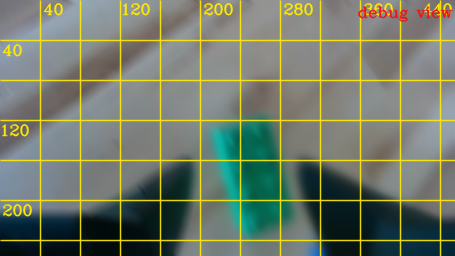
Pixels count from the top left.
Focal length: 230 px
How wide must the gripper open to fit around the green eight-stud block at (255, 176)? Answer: approximately 3.4 cm
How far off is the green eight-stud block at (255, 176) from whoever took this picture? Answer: approximately 12.9 cm
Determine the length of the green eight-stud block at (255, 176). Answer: approximately 6.0 cm
